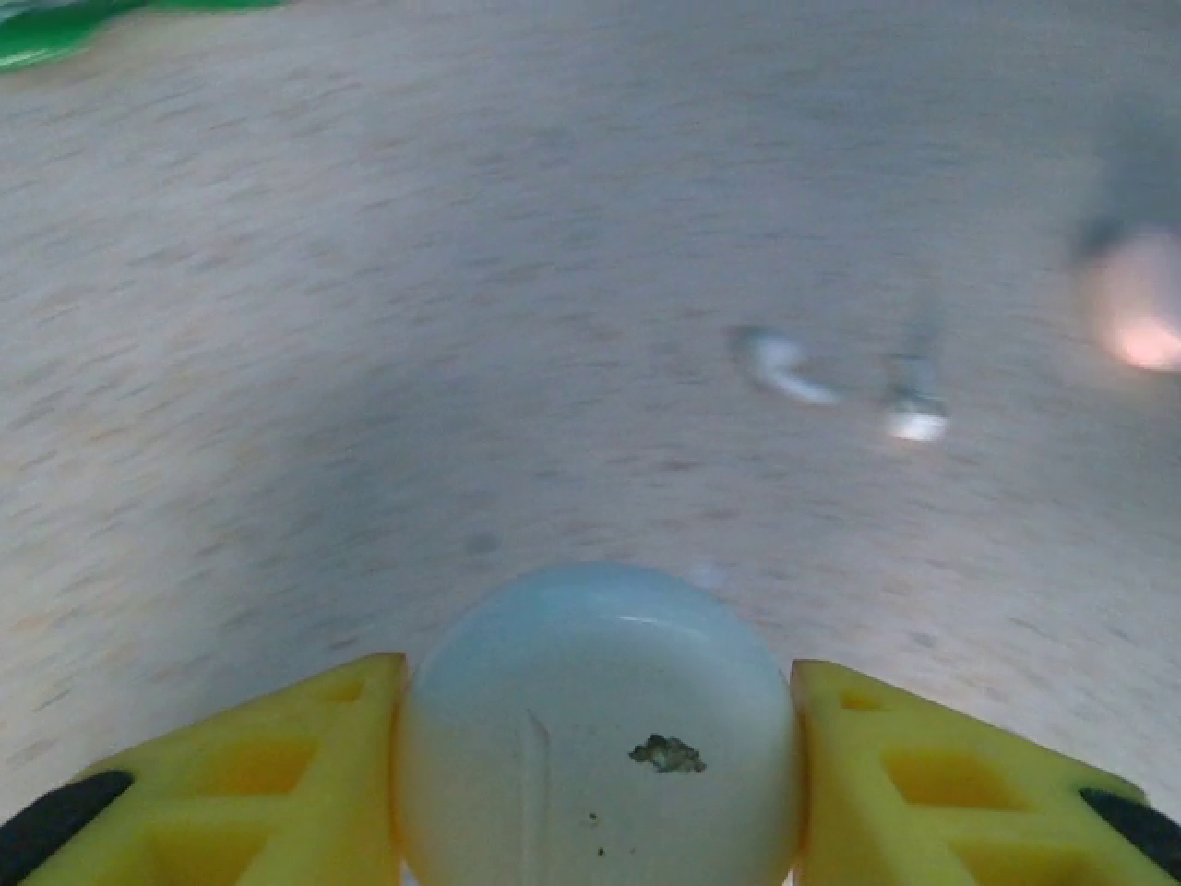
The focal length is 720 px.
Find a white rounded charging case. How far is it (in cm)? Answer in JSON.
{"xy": [600, 730], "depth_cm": 7.5}
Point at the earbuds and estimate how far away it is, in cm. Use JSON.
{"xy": [779, 364], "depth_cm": 23.2}
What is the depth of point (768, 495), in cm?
21.8
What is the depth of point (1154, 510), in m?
0.26
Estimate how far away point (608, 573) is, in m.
0.08
